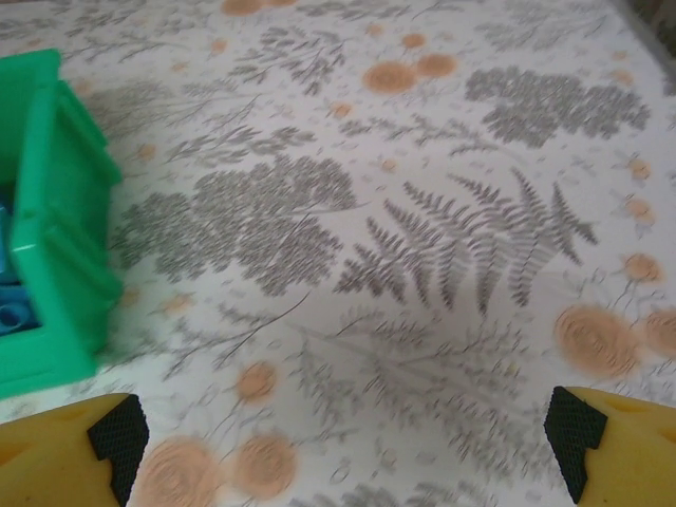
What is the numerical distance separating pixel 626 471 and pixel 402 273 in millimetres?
170

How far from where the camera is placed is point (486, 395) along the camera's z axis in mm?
200

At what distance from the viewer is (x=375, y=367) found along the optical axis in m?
0.210

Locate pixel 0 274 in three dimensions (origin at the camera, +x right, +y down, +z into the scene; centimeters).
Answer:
(-17.3, 1.1, 20.7)

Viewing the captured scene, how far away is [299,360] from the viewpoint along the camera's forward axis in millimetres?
213

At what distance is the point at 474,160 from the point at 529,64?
4.70 inches

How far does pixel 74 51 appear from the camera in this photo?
368 mm

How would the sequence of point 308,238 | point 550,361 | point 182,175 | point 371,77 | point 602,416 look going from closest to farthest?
point 602,416 < point 550,361 < point 308,238 < point 182,175 < point 371,77

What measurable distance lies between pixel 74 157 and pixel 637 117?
0.373 metres

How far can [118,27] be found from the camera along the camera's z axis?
385 millimetres

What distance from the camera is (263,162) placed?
0.941 feet

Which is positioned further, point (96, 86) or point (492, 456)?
point (96, 86)

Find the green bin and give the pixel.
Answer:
(63, 202)

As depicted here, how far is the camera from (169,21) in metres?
0.387

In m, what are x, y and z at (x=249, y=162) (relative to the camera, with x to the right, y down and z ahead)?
(-0.064, -0.063, 0.287)

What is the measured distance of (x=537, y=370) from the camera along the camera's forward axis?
0.672ft

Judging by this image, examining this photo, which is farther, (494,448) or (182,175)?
(182,175)

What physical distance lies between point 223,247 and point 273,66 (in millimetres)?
179
